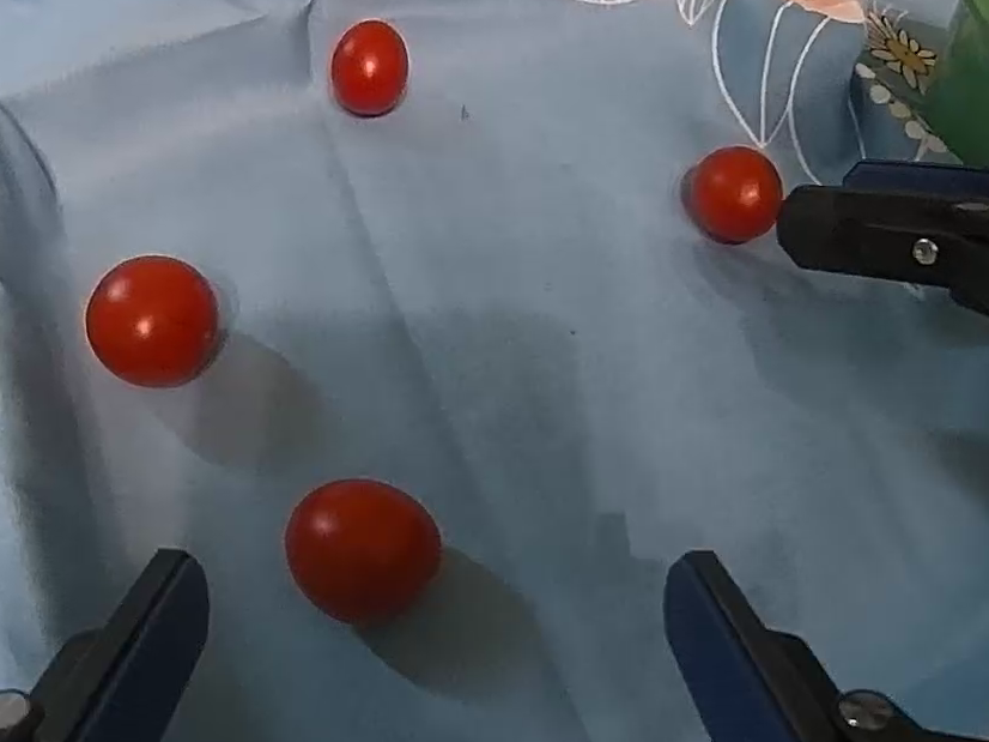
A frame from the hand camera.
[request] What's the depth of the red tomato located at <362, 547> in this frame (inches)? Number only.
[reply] 5.2
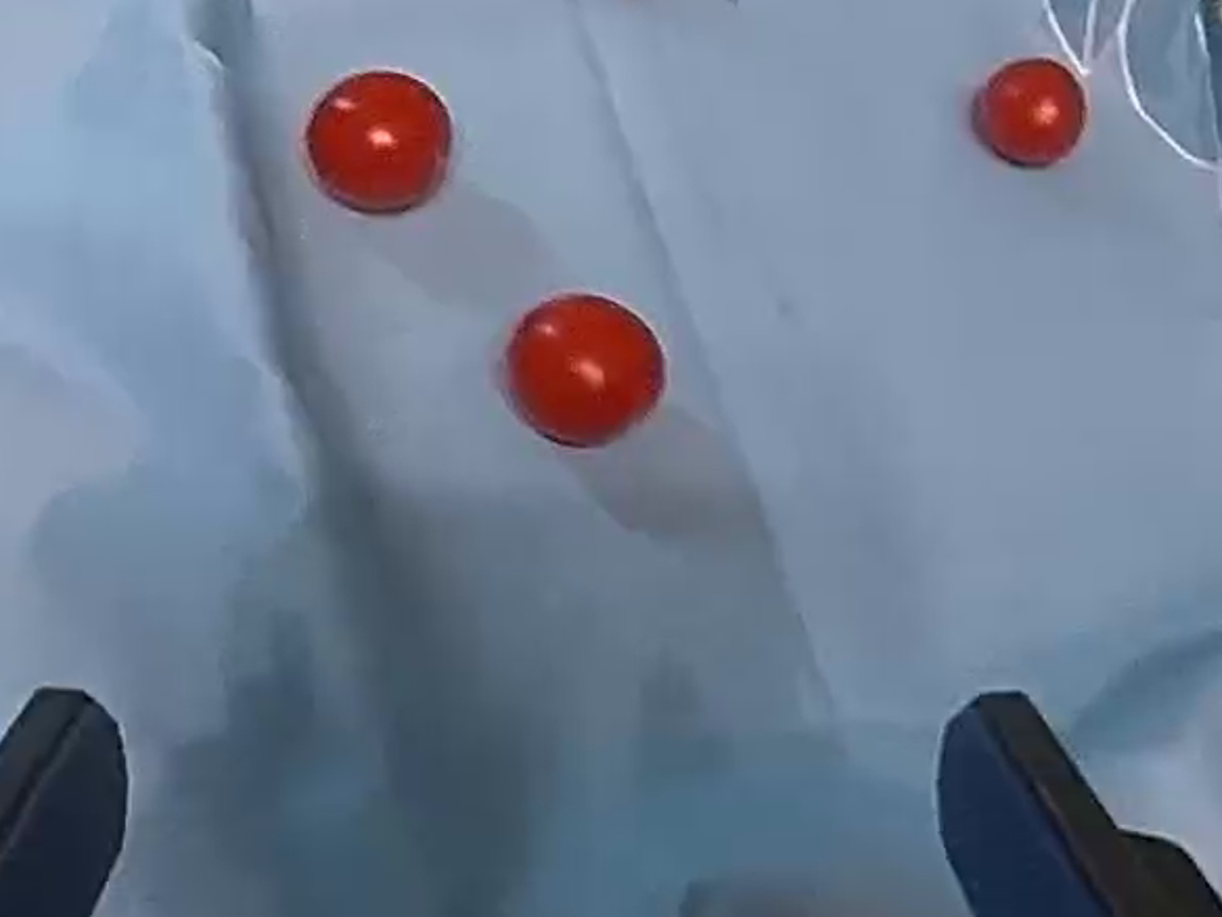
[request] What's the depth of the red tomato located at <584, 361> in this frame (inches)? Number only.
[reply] 9.5
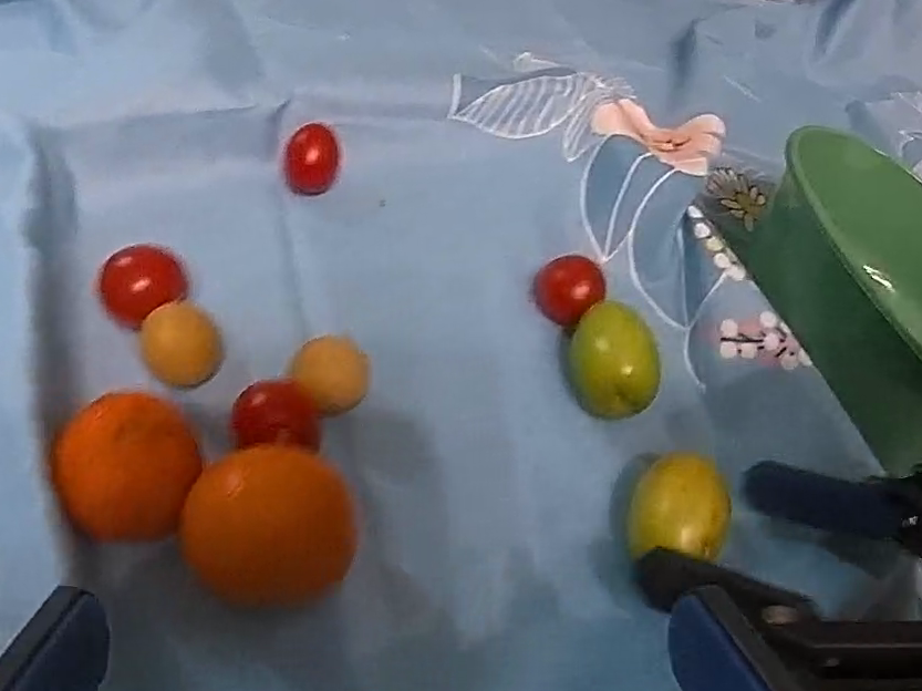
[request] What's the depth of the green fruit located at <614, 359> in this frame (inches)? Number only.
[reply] 9.0
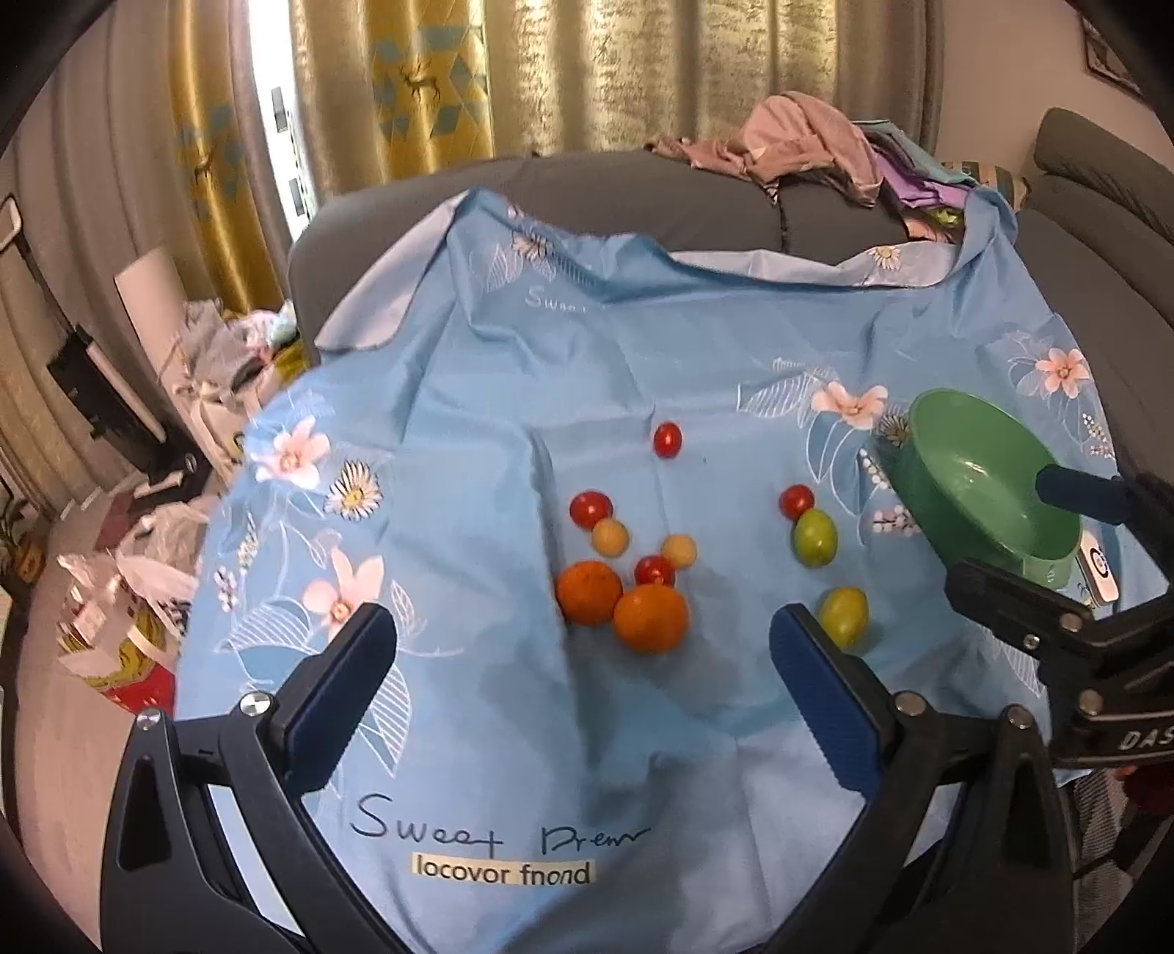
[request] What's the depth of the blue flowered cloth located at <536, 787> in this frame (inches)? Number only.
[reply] 8.1
